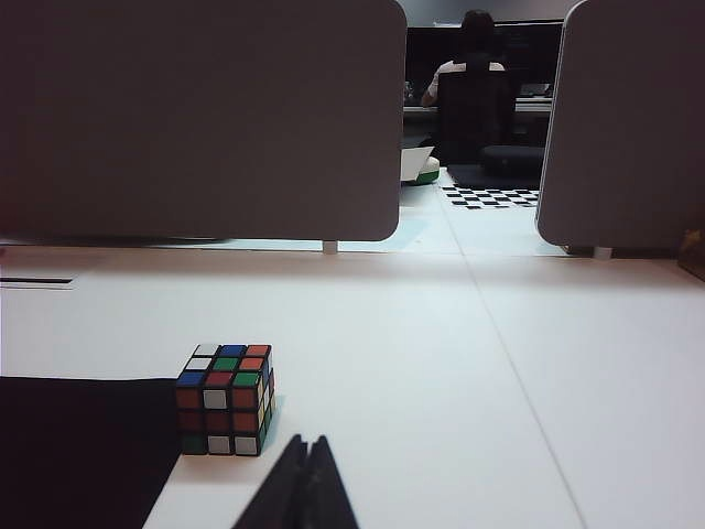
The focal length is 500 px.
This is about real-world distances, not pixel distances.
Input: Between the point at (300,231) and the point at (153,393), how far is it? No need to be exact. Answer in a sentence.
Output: The distance is about 14 inches.
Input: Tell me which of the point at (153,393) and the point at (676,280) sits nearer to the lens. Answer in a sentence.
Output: The point at (153,393) is closest.
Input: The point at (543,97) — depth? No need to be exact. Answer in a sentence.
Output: It's about 153 inches away.
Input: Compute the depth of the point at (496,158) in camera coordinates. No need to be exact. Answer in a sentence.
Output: I'd estimate 48 inches.
